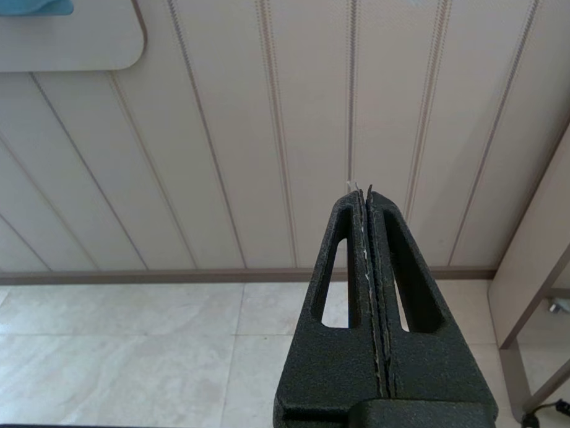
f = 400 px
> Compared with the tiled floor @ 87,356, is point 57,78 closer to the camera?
Yes
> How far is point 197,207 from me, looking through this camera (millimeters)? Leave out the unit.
858
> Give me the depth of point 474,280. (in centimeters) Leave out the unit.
98.3
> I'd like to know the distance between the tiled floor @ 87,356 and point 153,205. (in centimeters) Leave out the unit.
39.5
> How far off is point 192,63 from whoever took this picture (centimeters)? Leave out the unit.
62.3
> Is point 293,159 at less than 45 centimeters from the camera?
No
